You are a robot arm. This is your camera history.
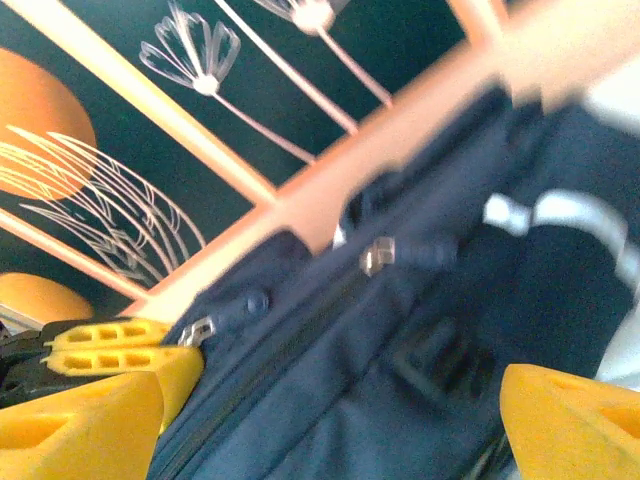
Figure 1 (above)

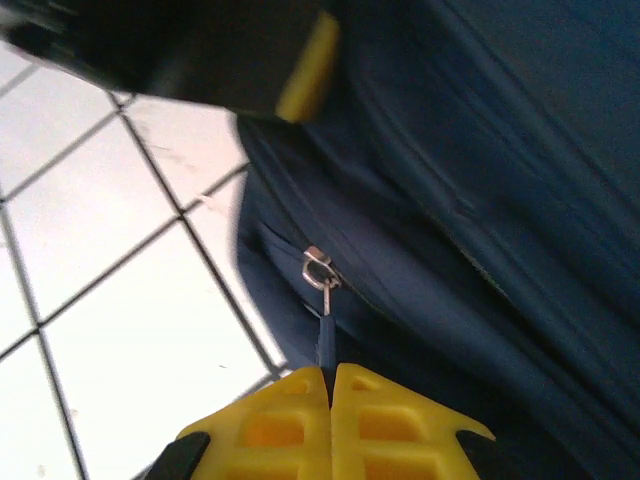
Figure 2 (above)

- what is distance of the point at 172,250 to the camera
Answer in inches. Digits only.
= 8.1
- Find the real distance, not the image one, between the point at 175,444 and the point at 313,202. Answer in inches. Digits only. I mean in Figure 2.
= 3.7
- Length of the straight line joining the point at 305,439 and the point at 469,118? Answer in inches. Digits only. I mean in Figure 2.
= 5.0
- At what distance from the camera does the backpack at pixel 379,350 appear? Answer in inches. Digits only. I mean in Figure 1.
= 7.2
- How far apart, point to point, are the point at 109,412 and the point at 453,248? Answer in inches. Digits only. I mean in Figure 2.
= 6.7
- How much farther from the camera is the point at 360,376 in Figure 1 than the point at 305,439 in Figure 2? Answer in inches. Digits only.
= 4.7
